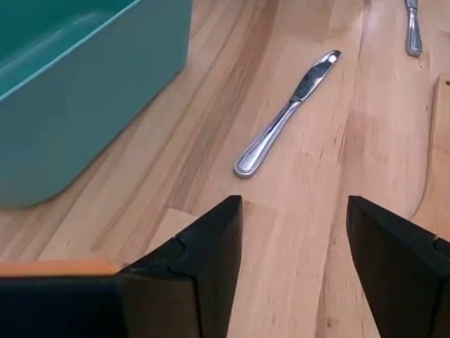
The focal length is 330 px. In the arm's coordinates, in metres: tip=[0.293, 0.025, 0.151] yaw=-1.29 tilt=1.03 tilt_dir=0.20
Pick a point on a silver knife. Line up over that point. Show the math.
Silver knife: at (248, 162)
Where the gripper would land: (255, 322)
Error right in the picture: about -0.010 m
Error up in the picture: about 0.129 m
Picture right, in the arm's axes = (cos(yaw), sin(yaw)) = (cos(-1.29), sin(-1.29)) = (0.277, -0.961)
Picture up, in the arm's axes = (-sin(yaw), cos(yaw)) = (0.961, 0.277)
Move = error right * picture right + error up * picture up = -0.010 * (0.277, -0.961) + 0.129 * (0.961, 0.277) = (0.121, 0.045) m
New position = tip + move = (0.293, 0.025) + (0.121, 0.045) = (0.414, 0.070) m
Length of the move = sqrt(0.121^2 + 0.045^2) = 0.129 m
Lined up to begin with (within 0.02 m)? 0.129 >= 0.02, so no
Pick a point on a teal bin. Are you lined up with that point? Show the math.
Teal bin: at (61, 38)
Where the gripper would land: (255, 322)
Error right in the picture: about -0.218 m
Error up in the picture: about 0.271 m
Picture right, in the arm's axes = (cos(yaw), sin(yaw)) = (cos(-1.29), sin(-1.29)) = (0.277, -0.961)
Picture up, in the arm's axes = (-sin(yaw), cos(yaw)) = (0.961, 0.277)
Move = error right * picture right + error up * picture up = -0.218 * (0.277, -0.961) + 0.271 * (0.961, 0.277) = (0.200, 0.285) m
New position = tip + move = (0.293, 0.025) + (0.200, 0.285) = (0.493, 0.310) m
Length of the move = sqrt(0.200^2 + 0.285^2) = 0.348 m
Lined up (within 0.02 m)? 0.348 >= 0.02, so no
